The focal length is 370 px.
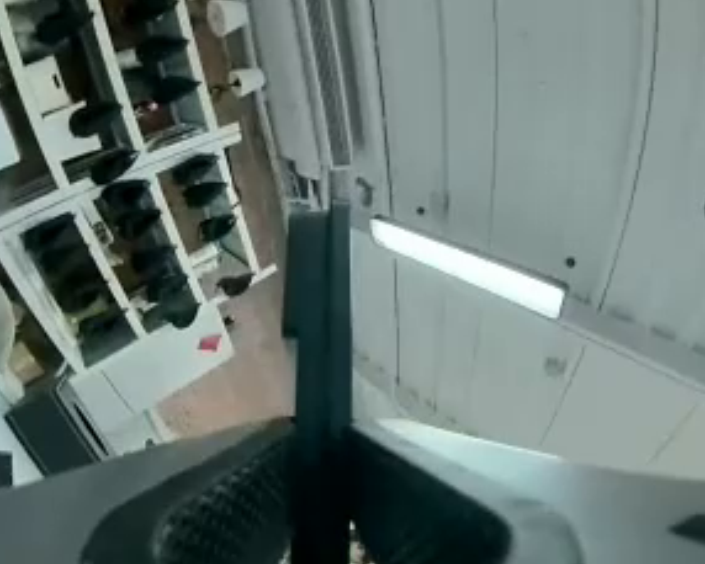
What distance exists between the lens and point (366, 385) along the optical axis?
446.2cm

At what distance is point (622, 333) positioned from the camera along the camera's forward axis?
6.019 ft

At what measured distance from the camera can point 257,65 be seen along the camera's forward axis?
254.6 centimetres

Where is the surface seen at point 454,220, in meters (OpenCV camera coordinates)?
(0.705, -0.412, 2.497)

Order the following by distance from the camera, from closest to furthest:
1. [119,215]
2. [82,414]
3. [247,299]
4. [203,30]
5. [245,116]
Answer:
[82,414] < [119,215] < [203,30] < [245,116] < [247,299]

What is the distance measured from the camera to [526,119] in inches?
69.52

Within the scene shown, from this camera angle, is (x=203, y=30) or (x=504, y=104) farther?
(x=203, y=30)

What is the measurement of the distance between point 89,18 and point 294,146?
1738 millimetres

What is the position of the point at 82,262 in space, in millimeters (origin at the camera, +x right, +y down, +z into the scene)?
(-1505, -75, 1779)

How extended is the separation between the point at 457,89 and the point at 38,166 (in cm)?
265.9

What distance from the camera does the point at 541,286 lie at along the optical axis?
1789 millimetres

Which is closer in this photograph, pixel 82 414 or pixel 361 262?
pixel 82 414

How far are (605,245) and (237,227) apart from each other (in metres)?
2.212

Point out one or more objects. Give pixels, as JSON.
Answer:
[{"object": "handset", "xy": [314, 338]}]

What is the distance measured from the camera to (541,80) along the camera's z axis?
159.6cm

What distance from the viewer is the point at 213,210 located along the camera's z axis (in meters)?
2.294

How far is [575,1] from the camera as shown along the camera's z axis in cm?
126.6

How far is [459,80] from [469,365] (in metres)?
2.266
